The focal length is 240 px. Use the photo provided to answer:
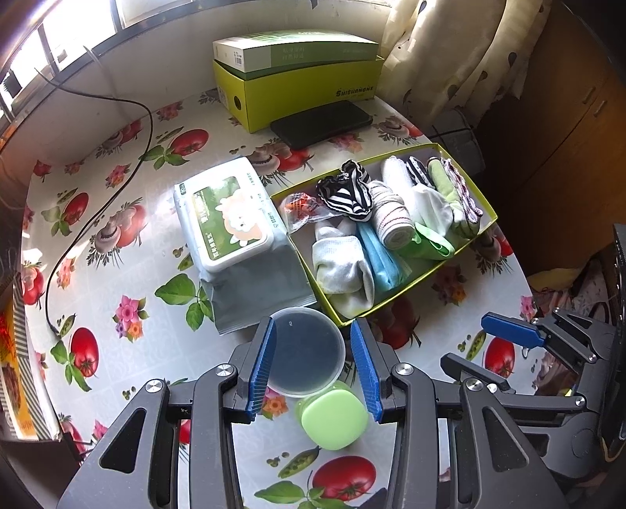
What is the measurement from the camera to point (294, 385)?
0.16 meters

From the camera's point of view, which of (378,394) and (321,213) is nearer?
(378,394)

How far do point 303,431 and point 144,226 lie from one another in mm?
309

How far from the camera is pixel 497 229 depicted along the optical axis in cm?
29.5

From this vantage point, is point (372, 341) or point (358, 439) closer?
point (372, 341)

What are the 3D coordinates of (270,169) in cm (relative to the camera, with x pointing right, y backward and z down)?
(-5.5, -30.3, -12.5)

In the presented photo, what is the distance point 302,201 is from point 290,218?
0.071 ft

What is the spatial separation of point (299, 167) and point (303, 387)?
0.26 m

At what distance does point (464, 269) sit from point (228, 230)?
0.28 m

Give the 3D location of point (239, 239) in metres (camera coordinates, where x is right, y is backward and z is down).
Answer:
(-0.059, -0.190, -0.019)

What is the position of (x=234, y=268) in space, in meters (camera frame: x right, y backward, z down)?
(-0.062, -0.188, 0.004)

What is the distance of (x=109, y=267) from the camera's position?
236 millimetres

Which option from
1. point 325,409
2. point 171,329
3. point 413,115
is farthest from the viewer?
point 413,115

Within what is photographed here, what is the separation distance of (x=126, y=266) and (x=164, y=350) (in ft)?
0.39

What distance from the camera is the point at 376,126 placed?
1.178 feet

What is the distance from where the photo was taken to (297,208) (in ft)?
0.79

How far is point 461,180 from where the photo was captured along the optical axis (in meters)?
0.25

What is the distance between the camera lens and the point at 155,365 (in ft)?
0.67

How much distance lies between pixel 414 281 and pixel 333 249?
8.8cm

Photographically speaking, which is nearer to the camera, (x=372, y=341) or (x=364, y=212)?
(x=372, y=341)

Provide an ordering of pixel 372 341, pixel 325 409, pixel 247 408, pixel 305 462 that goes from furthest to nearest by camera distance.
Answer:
pixel 305 462
pixel 325 409
pixel 372 341
pixel 247 408

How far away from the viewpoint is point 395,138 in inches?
13.82

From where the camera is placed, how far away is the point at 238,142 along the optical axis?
1.054ft
